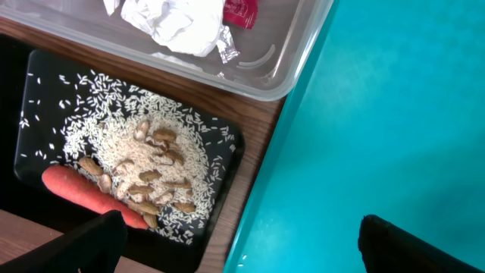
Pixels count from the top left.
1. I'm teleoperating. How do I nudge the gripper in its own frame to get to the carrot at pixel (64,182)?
left: 20.4 centimeters; down: 9.6 centimeters; forward: 15.6 centimeters
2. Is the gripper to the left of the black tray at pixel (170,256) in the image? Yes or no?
no
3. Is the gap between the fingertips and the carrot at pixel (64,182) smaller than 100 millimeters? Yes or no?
no
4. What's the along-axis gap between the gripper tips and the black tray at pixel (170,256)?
13.0 centimeters
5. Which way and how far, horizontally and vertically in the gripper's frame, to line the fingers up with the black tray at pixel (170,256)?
left: 8.7 centimeters; down: 18.6 centimeters
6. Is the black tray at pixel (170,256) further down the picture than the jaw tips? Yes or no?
yes
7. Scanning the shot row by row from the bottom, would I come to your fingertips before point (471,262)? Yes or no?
no
